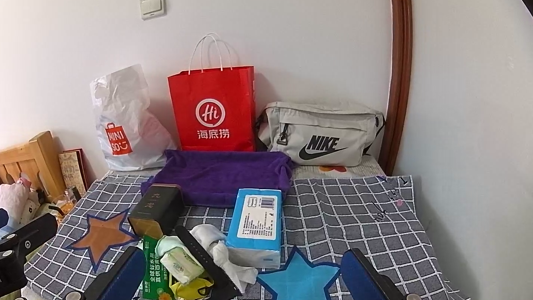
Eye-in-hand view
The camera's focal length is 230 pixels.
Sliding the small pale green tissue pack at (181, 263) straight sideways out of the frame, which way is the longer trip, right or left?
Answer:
right
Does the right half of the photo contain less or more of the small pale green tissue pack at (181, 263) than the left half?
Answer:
less
